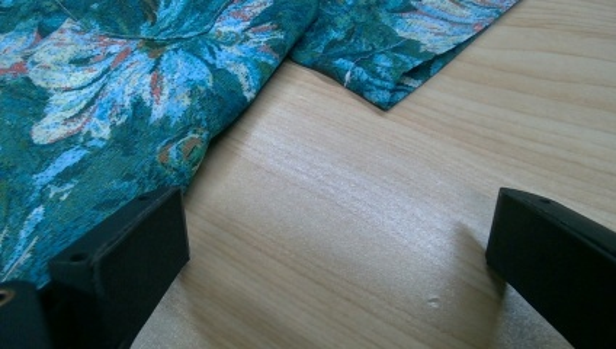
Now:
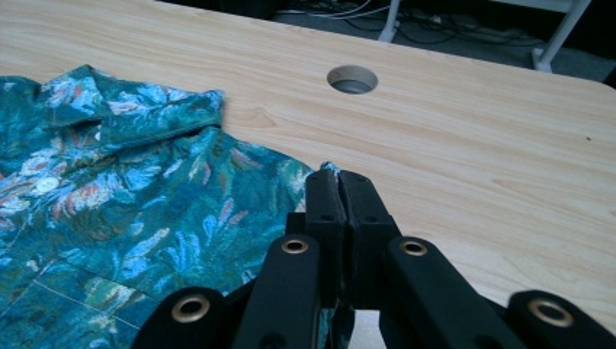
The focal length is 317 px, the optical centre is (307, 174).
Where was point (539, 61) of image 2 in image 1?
out of view
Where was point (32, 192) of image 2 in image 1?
out of view
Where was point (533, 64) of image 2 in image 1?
out of view
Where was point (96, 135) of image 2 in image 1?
out of view
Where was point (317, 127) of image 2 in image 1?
out of view
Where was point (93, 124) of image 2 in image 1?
out of view
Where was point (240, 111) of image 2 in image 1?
out of view
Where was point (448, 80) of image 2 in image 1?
out of view
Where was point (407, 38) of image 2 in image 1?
out of view
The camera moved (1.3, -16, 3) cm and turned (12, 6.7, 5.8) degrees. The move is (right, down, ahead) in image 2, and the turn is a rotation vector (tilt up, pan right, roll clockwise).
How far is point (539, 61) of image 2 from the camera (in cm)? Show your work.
In image 1: out of view, so can't triangulate
Estimated depth ≈ 142.1 cm
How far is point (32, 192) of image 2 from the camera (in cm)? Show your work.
In image 1: out of view, so can't triangulate
Estimated depth ≈ 21.0 cm
